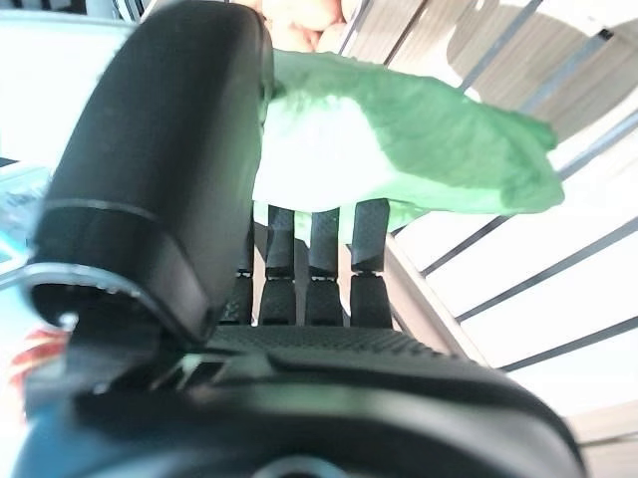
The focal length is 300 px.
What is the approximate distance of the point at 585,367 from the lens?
0.248 metres

